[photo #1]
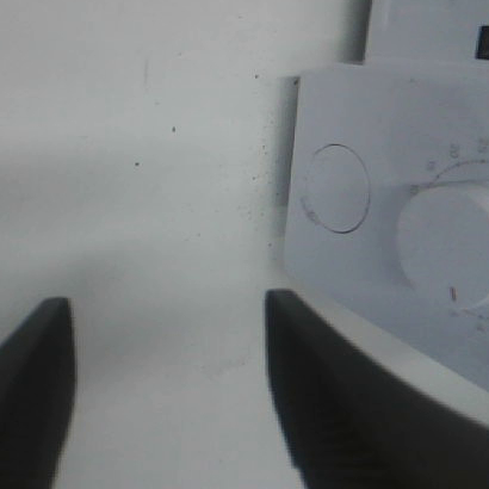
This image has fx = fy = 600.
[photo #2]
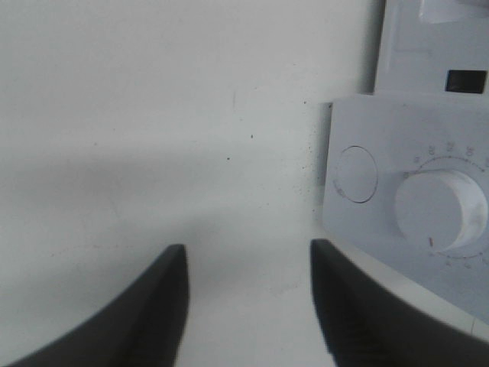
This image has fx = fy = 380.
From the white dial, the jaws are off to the left as seen in the photo.
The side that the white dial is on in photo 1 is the right.
